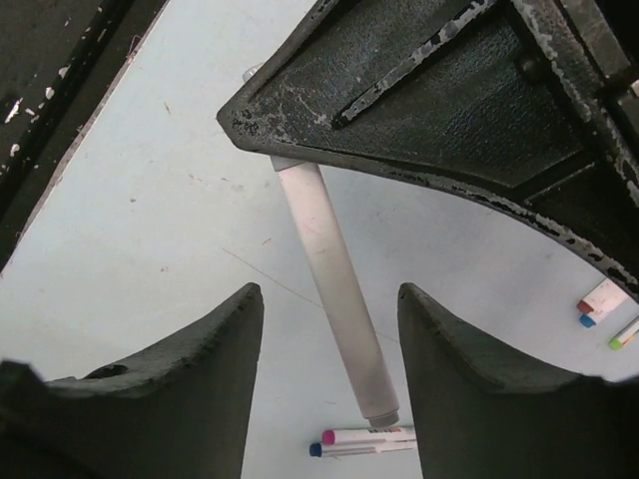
Pixel (335, 401) appears at a camera distance of 33.3 centimetres.
The distance from the camera to pixel (317, 224) is 12.8 centimetres.
Out of pixel (319, 107) and pixel (570, 317), closest to the camera is pixel (319, 107).
Along the camera's viewing axis, pixel (233, 403) is 10.2 centimetres out.
